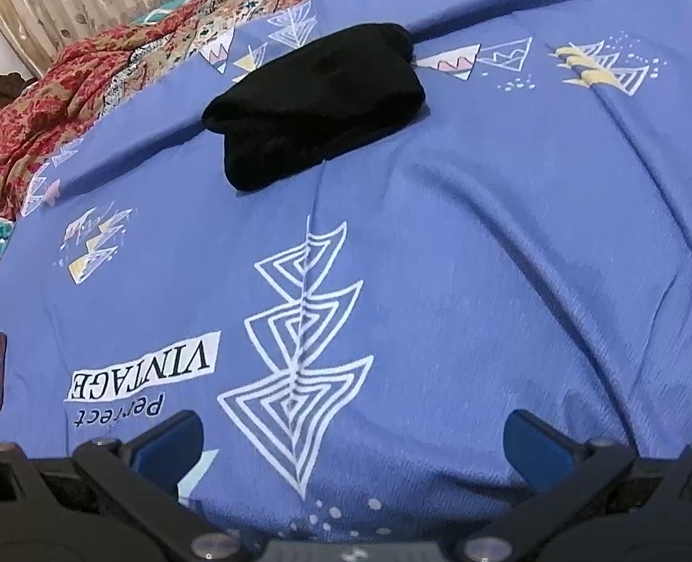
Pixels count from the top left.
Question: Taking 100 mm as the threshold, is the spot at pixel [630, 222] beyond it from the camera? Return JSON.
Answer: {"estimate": true}

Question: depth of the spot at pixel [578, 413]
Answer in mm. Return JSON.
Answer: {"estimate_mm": 169}

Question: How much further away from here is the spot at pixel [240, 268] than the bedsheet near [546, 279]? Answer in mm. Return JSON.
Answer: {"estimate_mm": 151}

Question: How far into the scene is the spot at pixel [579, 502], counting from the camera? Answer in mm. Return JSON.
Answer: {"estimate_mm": 62}

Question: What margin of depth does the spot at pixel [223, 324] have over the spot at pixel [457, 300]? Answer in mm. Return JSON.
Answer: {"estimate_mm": 78}

